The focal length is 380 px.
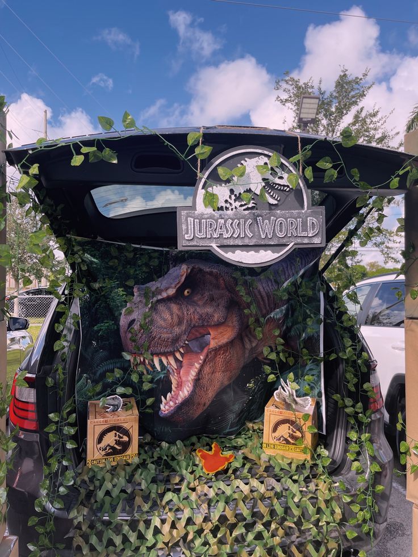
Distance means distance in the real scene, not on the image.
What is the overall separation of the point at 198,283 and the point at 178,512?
4.40 ft

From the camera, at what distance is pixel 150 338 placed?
8.54 ft

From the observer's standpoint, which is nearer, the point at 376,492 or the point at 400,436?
the point at 376,492

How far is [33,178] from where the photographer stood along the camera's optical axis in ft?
5.57

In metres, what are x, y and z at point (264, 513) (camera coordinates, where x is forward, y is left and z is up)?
(1.99, -0.29, -1.22)

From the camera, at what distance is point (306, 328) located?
254 cm

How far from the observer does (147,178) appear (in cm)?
180

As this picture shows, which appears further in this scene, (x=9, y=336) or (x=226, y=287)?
(x=9, y=336)

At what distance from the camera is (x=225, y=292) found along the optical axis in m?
2.63

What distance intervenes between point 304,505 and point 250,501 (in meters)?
0.28

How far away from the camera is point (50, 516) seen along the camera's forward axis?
73.8 inches

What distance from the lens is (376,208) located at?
1.92 metres

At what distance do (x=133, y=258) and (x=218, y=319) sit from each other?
28.3 inches

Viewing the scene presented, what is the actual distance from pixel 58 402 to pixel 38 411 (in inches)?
4.3

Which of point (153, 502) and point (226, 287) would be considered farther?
point (226, 287)

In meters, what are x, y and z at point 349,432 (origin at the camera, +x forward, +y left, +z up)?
(2.27, -0.83, -0.91)

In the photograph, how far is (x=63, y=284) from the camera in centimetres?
221

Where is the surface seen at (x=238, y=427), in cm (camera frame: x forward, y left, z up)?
(268, -21, -104)

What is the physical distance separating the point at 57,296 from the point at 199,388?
1.15m

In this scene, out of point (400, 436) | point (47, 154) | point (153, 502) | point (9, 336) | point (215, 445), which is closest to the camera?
point (47, 154)

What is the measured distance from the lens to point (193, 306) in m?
2.62

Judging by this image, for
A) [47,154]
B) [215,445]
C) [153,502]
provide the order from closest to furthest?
[47,154] → [153,502] → [215,445]

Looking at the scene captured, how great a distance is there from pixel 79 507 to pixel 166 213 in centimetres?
177
